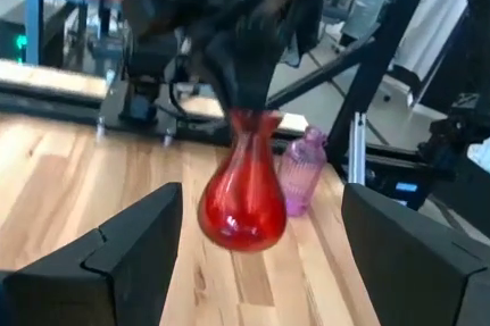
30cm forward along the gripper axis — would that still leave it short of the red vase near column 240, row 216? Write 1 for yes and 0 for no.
0
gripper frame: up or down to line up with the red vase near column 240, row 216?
down
